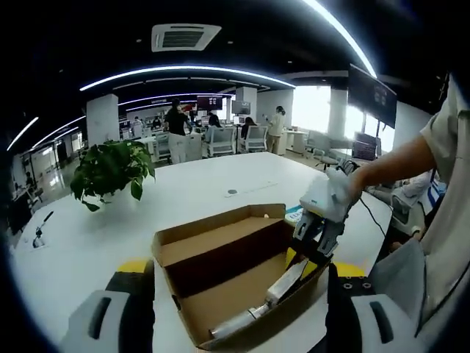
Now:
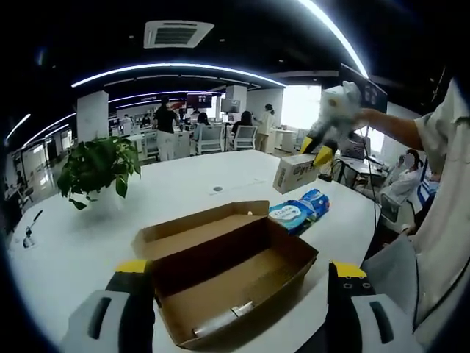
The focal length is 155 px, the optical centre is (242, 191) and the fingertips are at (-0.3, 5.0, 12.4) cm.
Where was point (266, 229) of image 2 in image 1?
[282, 232]
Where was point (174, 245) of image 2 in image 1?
[191, 248]
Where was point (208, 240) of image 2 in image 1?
[225, 243]
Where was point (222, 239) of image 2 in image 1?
[240, 242]
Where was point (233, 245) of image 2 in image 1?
[251, 248]
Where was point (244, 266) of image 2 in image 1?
[261, 269]
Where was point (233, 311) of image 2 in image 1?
[250, 312]
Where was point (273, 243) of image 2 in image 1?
[290, 246]
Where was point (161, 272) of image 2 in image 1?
[179, 275]
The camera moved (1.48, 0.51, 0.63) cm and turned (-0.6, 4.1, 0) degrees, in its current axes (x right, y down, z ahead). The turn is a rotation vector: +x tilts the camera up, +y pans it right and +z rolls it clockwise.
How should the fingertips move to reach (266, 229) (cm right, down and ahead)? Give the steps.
In image 1: (282, 232)
Lens distortion: small
Without the rotation = (282, 232) rotated by (0.6, -4.1, 0) degrees = (270, 230)
Disparity in x = 270 − 266 = 4 px, too small to triangulate
Estimated depth ≈ 37.2 cm
Right of the camera ≈ 5.8 cm
Down from the camera ≈ 9.3 cm
From the fingertips = (right, down, depth) − fingertips = (5.8, 9.3, 37.2) − (-0.3, 5.0, 12.4) = (6.1, 4.3, 24.8) cm
Would the fingertips close on that exact spot? no
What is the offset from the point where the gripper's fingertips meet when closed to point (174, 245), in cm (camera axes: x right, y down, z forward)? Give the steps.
In image 1: (191, 248)
Lens distortion: too large to triangulate
Estimated depth ≈ 28.5 cm
Right of the camera ≈ -14.1 cm
Down from the camera ≈ 11.1 cm
From the fingertips = (right, down, depth) − fingertips = (-14.1, 11.1, 28.5) − (-0.3, 5.0, 12.4) = (-13.8, 6.1, 16.1) cm
Would the fingertips close on that exact spot? no
